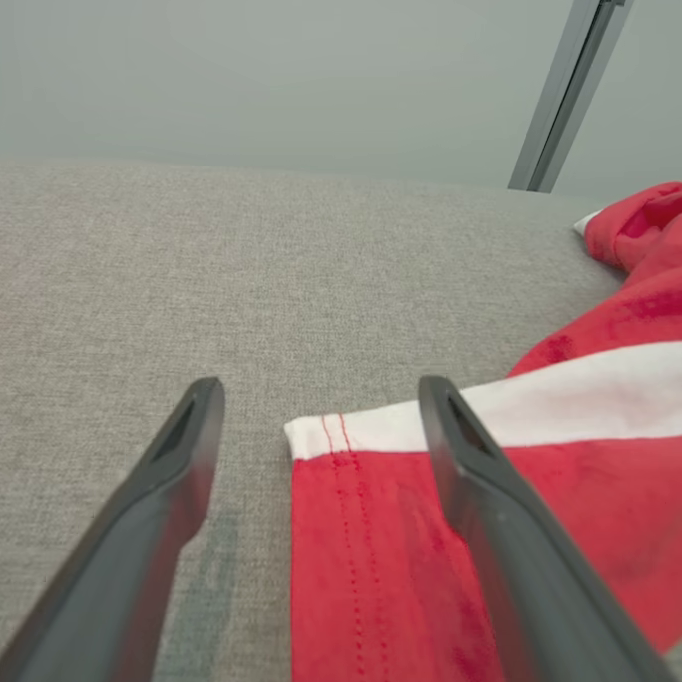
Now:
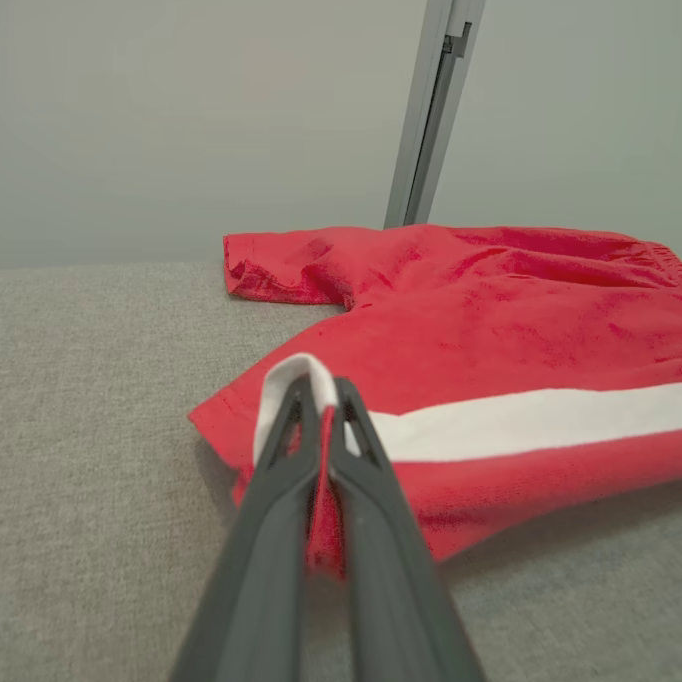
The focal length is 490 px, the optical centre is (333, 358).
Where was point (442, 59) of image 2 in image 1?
[600, 7]
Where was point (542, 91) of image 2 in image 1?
out of view
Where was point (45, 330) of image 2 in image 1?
[223, 199]
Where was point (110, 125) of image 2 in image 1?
[269, 53]
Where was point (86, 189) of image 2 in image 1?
[239, 112]
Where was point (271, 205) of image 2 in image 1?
[403, 144]
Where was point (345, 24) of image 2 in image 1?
out of view
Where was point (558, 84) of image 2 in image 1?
out of view
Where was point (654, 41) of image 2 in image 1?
out of view
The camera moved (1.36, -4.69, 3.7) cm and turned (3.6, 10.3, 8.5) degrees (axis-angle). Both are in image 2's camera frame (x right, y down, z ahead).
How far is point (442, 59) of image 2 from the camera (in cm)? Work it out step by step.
In image 1: (600, 7)
Lens distortion: too large to triangulate
Estimated depth ≈ 55.6 cm
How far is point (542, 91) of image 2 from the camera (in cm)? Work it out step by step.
In image 1: out of view, so can't triangulate
Estimated depth ≈ 60.3 cm
